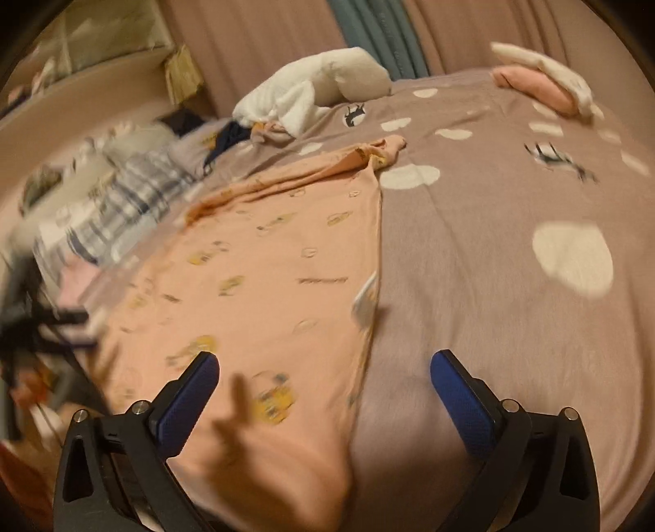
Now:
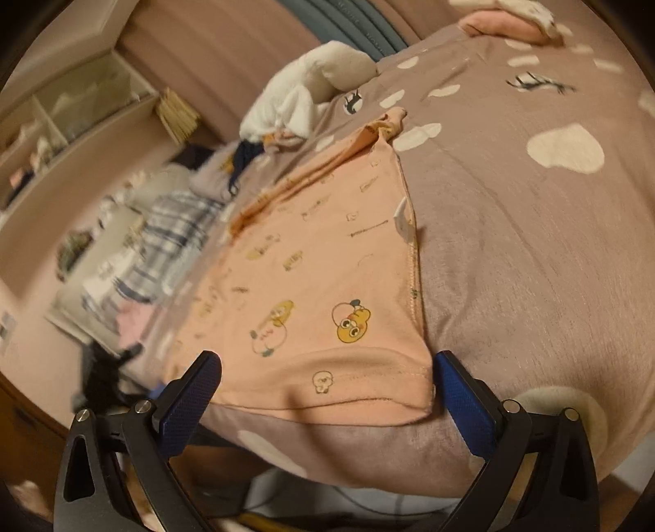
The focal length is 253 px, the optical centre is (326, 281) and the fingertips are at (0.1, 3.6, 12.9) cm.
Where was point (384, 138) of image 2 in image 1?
[373, 168]
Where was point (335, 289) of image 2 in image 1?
[265, 348]
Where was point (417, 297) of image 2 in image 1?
[353, 407]
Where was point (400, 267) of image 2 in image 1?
[343, 362]
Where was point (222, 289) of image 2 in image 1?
[158, 286]
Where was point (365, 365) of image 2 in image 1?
[276, 459]
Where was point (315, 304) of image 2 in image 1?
[239, 356]
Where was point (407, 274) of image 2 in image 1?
[348, 375]
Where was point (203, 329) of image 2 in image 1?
[130, 325]
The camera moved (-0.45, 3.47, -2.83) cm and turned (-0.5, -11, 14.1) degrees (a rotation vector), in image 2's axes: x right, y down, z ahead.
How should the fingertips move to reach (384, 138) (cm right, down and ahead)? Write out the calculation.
In image 1: (373, 168)
Lens distortion: too large to triangulate
Depth: about 26.4 cm
Right of the camera: about 6.9 cm
Down from the camera: about -17.2 cm
Offset = (right, down, depth) - fingertips = (6.9, -17.2, 26.4) - (0.1, 3.6, 12.9) = (6.8, -20.8, 13.5) cm
Between the fingers? no
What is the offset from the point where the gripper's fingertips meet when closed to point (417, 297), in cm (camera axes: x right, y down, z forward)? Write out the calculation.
In image 1: (353, 407)
Lens distortion: small
With the camera's turn undone = (353, 407) rotated by (0.5, 11, -14.1) degrees = (435, 394)
Shift in y = 394 - 297 = 97 px
Pixels from centre = 394 - 281 = 113 px
Depth = (focal length * move down - pixels from centre * move ahead) / shift = (253 * 3.47 - 113 * (-2.83)) / 97 = (877.91 - (-319.79)) / 97 = 1197.7 / 97 = 12.3 cm
Right of the camera: about 4.7 cm
Down from the camera: about 0.8 cm
Offset = (right, down, depth) - fingertips = (4.7, 0.8, 12.3) - (0.1, 3.6, 12.9) = (4.6, -2.8, -0.6) cm
Between the fingers? no
